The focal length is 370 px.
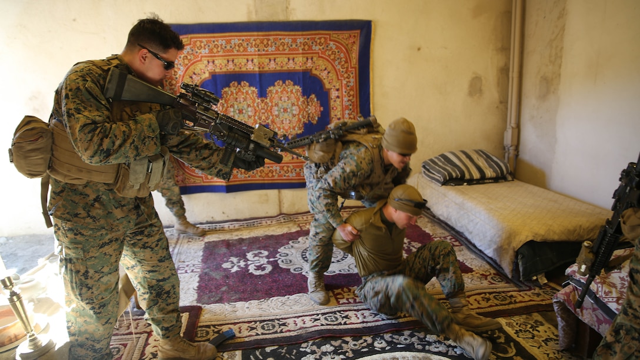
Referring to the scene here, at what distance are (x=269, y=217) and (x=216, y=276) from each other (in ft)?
3.94

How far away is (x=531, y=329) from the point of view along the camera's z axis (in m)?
2.07

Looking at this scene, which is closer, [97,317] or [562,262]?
[97,317]

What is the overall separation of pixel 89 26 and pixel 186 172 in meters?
1.58

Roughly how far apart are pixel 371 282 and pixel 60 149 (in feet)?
5.19

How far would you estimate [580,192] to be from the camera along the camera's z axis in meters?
3.24

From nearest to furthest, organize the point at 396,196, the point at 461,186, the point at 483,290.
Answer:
the point at 396,196 < the point at 483,290 < the point at 461,186

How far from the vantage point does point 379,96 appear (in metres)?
3.89

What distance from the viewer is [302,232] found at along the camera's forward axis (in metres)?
3.52

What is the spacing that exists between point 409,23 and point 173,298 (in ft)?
11.1

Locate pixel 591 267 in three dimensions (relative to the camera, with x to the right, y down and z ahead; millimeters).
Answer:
(1252, 406, 1690)

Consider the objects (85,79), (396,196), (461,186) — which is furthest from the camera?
(461,186)

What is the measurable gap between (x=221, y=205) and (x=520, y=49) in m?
3.55

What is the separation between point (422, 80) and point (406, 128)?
215cm

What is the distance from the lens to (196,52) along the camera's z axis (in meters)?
3.53

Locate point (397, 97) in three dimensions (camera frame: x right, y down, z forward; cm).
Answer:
(83, -88, 392)

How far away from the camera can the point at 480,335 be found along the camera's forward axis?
2014 mm

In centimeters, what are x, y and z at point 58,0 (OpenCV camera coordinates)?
(-235, -162, 330)

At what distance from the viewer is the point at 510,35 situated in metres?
3.92

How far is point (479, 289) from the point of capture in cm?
247

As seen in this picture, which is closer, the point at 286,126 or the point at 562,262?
the point at 562,262

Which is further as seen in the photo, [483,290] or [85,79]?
[483,290]

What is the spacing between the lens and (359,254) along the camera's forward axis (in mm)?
2109
